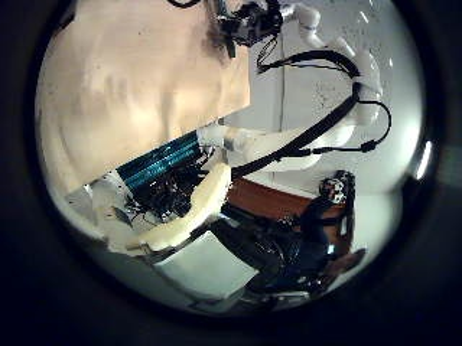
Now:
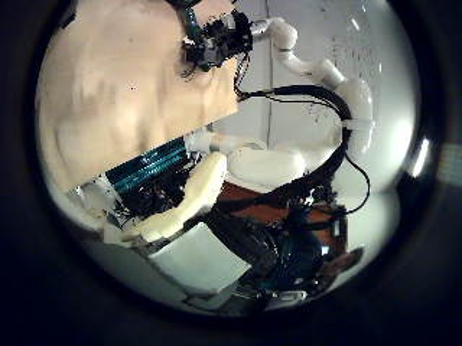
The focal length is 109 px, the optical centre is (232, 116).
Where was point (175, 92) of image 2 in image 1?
[191, 84]
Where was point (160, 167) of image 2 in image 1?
[173, 162]
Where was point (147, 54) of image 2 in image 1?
[160, 45]
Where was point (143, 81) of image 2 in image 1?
[156, 73]
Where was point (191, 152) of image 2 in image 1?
[204, 146]
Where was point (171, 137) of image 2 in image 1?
[184, 131]
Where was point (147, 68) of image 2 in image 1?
[160, 60]
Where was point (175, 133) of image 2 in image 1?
[188, 127]
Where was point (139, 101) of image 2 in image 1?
[152, 94]
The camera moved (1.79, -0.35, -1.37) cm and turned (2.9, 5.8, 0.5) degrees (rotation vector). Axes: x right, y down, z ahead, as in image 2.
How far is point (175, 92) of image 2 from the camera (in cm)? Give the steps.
In image 1: (191, 84)
Lens distortion: too large to triangulate
Depth by eye ≈ 33.8 cm
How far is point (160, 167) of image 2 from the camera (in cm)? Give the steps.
In image 1: (173, 162)
Lens distortion: too large to triangulate
Depth by eye ≈ 34.6 cm
